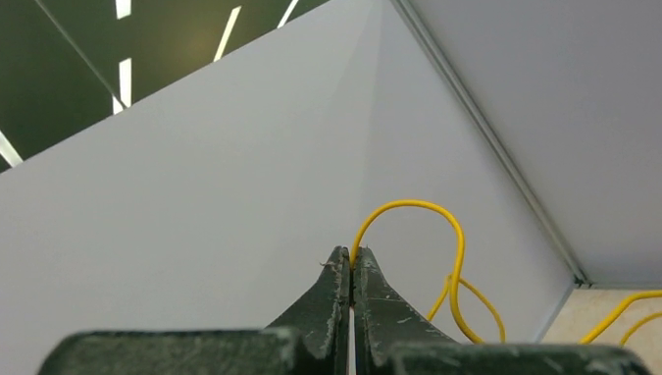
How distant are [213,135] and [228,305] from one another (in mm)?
308

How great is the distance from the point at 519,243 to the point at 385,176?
41.4 cm

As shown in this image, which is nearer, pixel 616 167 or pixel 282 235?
pixel 282 235

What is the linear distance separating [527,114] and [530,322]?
1.665 ft

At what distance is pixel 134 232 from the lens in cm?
71.3

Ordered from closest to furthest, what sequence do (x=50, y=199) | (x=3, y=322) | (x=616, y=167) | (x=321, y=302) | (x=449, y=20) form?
(x=321, y=302)
(x=3, y=322)
(x=50, y=199)
(x=616, y=167)
(x=449, y=20)

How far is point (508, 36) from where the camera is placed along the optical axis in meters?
0.888

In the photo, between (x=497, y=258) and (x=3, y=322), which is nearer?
(x=3, y=322)

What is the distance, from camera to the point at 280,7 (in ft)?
10.076

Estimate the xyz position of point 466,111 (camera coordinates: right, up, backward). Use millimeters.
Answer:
(343, 192, -1062)

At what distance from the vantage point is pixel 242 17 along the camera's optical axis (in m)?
2.946

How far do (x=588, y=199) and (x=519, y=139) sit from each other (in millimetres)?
214

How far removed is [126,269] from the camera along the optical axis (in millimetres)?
697

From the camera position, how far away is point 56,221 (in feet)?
2.207

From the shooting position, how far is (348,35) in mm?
964

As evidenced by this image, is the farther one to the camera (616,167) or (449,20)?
(449,20)

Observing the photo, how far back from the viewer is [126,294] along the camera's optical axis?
688 millimetres

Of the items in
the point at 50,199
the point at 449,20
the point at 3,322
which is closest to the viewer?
the point at 3,322

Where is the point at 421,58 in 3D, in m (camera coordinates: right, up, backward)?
(0.222, 0.315, -1.037)

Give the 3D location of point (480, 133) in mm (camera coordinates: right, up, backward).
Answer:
(381, 136, -1067)

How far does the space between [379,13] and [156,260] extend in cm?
73.3

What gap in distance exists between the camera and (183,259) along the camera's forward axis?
2.404 feet

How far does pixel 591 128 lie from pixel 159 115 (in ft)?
2.809
